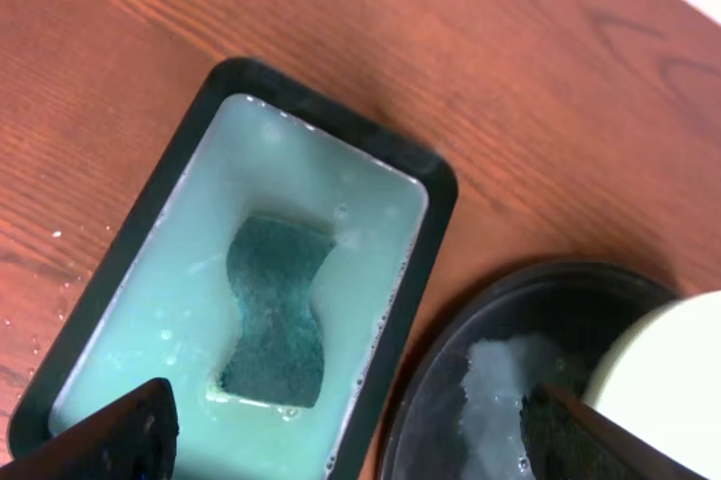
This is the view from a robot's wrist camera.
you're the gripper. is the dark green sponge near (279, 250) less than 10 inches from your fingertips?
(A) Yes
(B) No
A
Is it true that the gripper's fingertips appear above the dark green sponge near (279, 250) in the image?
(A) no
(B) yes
A
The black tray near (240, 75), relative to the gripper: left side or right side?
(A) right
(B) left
B
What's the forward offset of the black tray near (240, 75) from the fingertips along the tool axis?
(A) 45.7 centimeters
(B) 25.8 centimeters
B
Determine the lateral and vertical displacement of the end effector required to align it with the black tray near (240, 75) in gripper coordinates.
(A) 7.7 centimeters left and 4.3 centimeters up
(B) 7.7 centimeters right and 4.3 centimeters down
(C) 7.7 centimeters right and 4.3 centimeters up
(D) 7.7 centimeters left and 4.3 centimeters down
A
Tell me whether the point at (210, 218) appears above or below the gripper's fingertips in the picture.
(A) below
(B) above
B
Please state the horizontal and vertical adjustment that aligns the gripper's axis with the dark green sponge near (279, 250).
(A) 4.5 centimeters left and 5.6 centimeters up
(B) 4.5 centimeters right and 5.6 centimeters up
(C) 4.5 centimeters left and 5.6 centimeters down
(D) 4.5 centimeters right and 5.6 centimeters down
C
